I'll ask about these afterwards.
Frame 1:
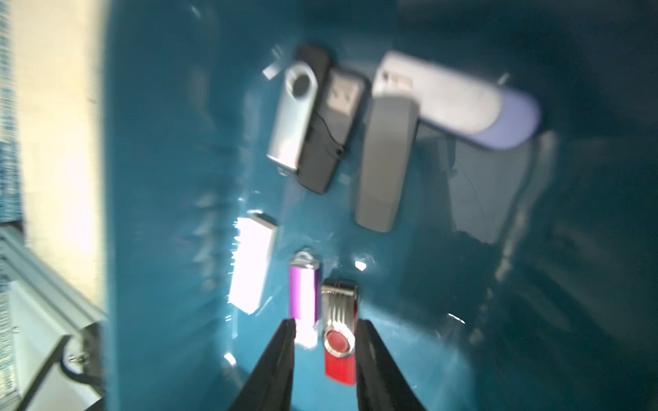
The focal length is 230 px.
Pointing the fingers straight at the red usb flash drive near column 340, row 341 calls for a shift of 0.7 cm to the right and 2.6 cm down.
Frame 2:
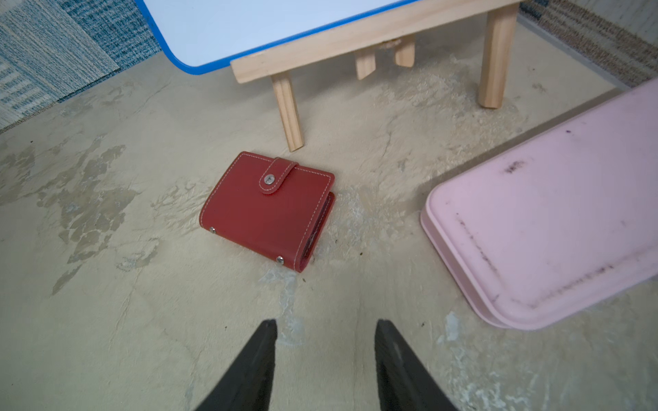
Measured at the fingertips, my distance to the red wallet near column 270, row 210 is 11.9 cm.
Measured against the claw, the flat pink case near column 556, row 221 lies right.
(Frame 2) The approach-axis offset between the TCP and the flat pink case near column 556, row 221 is 5.3 cm.
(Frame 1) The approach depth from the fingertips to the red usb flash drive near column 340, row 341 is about 1.5 cm.
